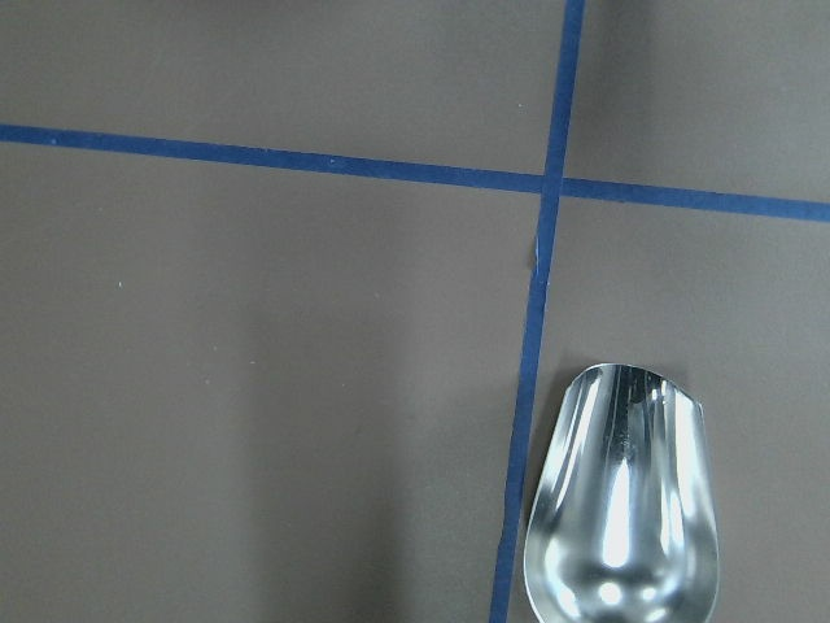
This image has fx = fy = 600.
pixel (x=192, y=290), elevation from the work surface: 0.000 meters
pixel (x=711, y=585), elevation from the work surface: 0.023 meters
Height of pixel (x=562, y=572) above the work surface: 0.020 meters
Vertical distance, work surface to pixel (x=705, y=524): 0.018 meters
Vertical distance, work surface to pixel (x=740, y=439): 0.000 meters
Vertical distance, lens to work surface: 0.338 meters
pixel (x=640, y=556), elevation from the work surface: 0.021 meters
